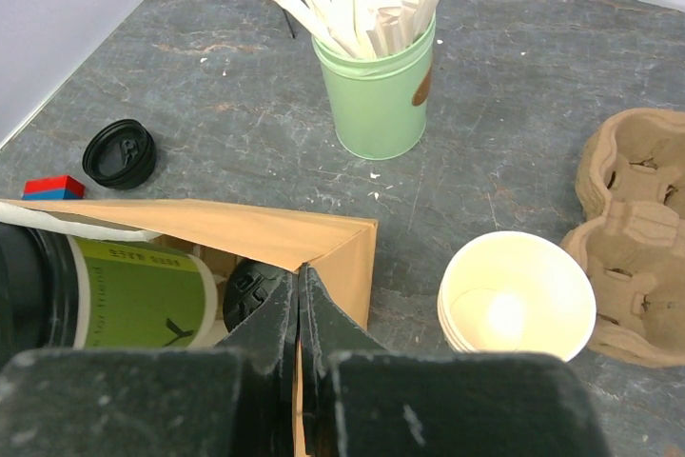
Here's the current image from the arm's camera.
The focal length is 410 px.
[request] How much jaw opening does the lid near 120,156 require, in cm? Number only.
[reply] 9
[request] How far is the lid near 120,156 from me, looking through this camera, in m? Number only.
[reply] 0.53
